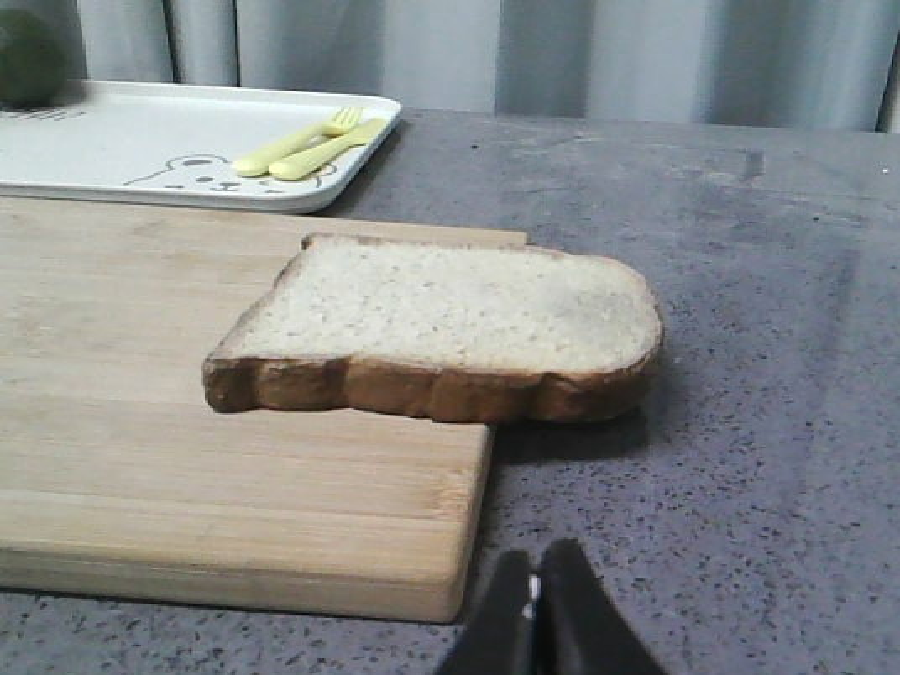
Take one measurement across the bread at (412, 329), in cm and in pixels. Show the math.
Real span ≈ 13.6 cm
Opposite edges: (237, 321), (662, 341)
Span in pixels = √((662 - 237)² + (341 - 321)²) = 425 px
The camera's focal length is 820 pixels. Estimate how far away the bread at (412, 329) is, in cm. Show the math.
Distance from the camera = focal length × real span / span in pixels = 820 × 13.6 / 425 = 26.2 cm
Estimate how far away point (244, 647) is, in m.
0.19
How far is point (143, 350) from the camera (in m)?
0.28
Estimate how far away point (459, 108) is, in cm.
72.7
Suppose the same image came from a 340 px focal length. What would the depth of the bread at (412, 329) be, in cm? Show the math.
Distance from the camera = focal length × real span / span in pixels = 340 × 13.6 / 425 = 10.9 cm
